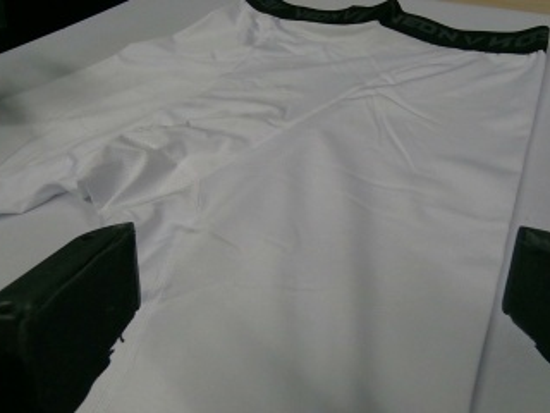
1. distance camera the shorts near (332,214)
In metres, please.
0.207 metres, roughly.
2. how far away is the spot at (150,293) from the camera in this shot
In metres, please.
0.189 metres or so.
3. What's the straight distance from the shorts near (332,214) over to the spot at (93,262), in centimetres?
Roughly 15.2 centimetres in a straight line.
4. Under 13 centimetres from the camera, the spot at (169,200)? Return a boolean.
false
